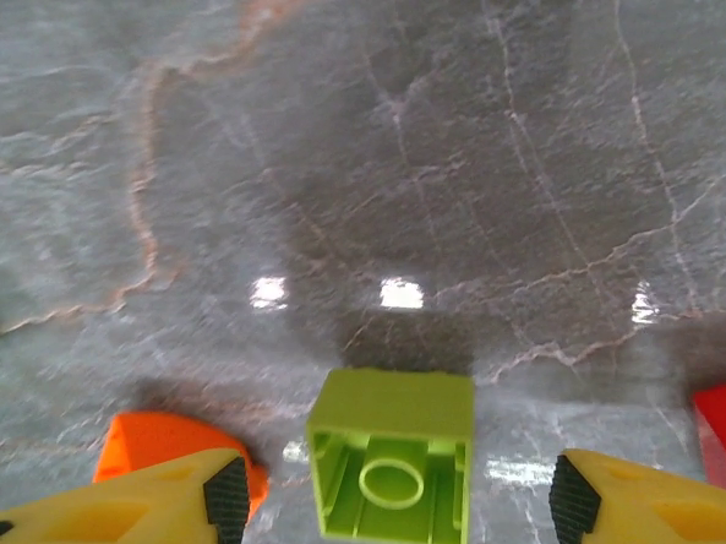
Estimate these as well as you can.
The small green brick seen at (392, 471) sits 0.2 in from the gripper's fingertips.
